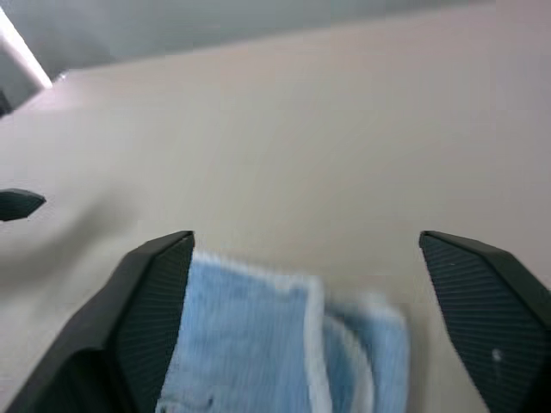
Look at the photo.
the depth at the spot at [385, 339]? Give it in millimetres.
159 millimetres
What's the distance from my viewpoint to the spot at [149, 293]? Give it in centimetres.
6.8 centimetres
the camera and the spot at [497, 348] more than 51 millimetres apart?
Yes
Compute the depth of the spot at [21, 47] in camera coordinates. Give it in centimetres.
87.1 centimetres
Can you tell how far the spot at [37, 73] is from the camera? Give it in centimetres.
89.3 centimetres
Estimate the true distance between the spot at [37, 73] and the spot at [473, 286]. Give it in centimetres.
112.3 centimetres
